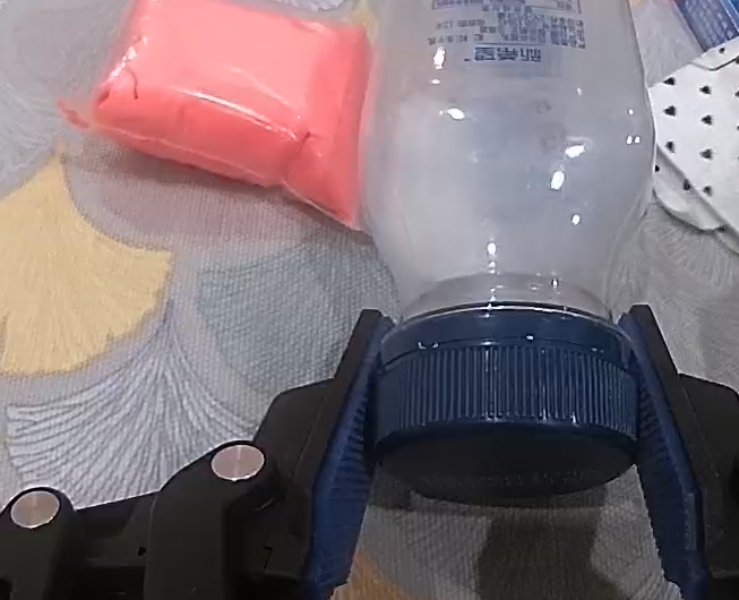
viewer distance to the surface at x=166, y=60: 12.7 centimeters
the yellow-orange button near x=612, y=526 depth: Not in view
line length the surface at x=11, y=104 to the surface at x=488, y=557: 13.8 centimeters
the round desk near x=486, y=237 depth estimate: Not visible
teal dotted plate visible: No
